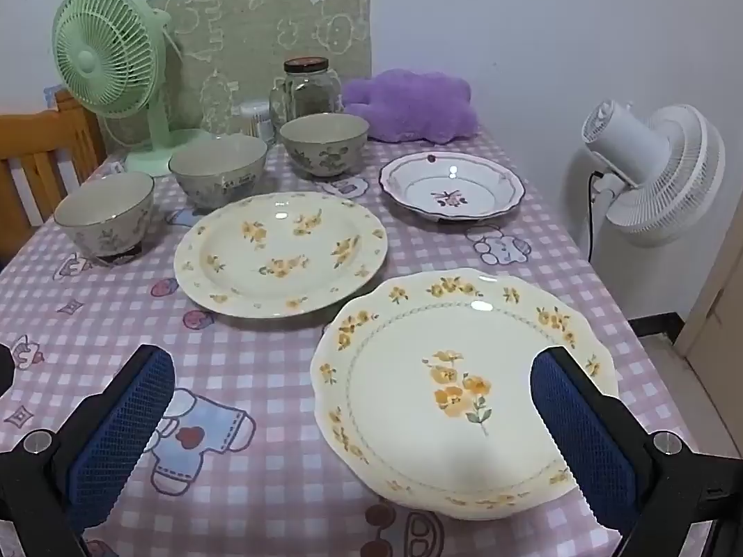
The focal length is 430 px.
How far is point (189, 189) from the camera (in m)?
0.48
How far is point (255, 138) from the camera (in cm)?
54.2
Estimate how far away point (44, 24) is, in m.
0.63
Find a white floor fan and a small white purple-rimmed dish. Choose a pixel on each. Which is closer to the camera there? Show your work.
White floor fan: at (654, 171), depth: about 60.9 cm
Small white purple-rimmed dish: at (452, 188), depth: about 54.3 cm
Compare the depths: 54.3 < 60.9
Answer: small white purple-rimmed dish
